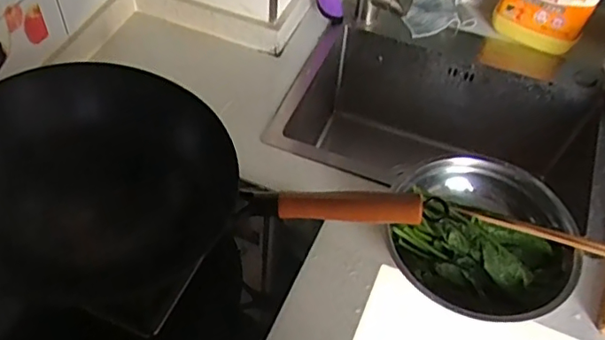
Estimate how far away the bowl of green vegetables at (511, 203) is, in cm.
72.1
